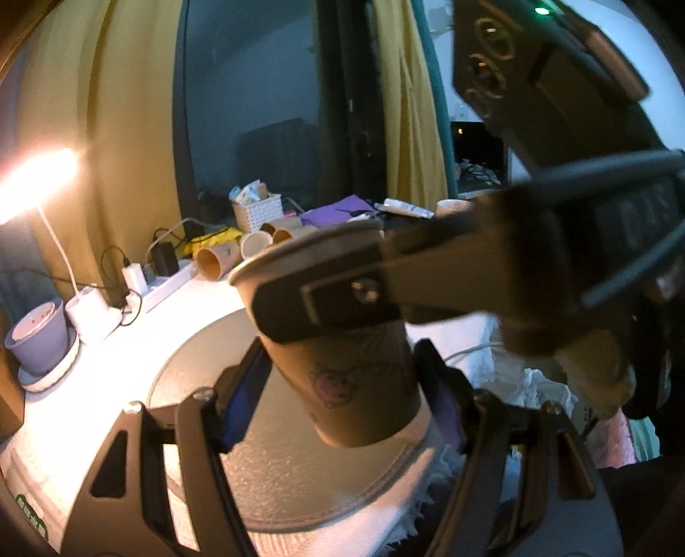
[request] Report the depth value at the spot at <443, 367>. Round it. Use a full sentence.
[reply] In this image, the depth of the spot at <443, 367> is roughly 9 cm.
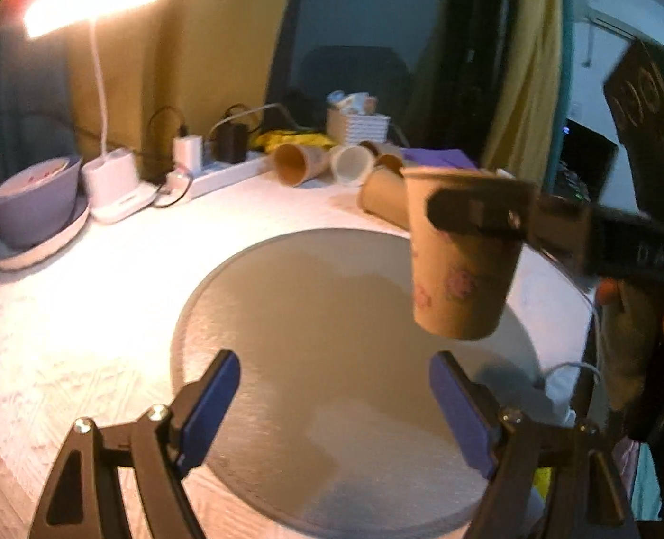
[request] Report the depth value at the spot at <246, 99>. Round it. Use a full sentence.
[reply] In this image, the depth of the spot at <246, 99> is roughly 43 cm.
